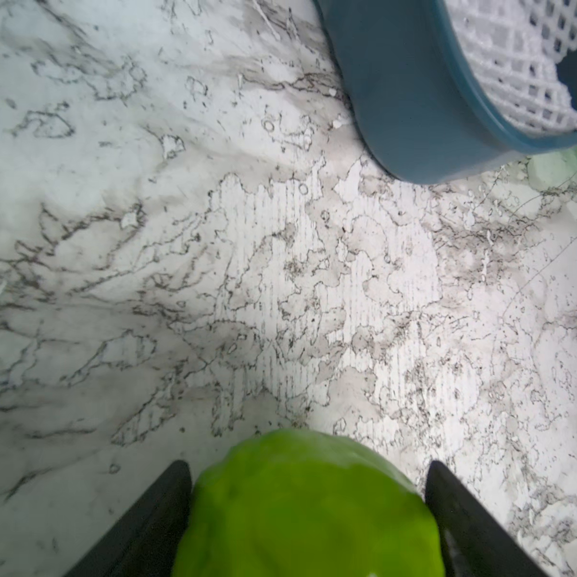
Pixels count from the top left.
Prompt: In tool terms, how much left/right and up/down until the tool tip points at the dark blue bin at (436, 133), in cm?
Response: 5.8 cm to the right and 8.3 cm up

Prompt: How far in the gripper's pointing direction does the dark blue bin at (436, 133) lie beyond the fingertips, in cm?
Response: approx. 8.9 cm

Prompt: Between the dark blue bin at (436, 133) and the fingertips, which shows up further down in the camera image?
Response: the fingertips

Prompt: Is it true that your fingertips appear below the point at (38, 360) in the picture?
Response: yes

